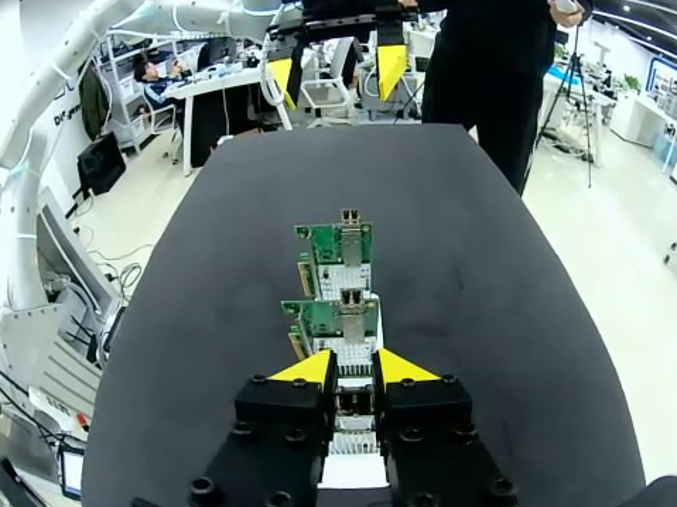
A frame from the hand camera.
depth of the optical module at pixel (351, 407) (cm): 10
depth of the spot at pixel (558, 110) (cm): 220
depth of the spot at pixel (231, 324) (cm): 36
depth of the spot at pixel (474, 198) (cm): 48
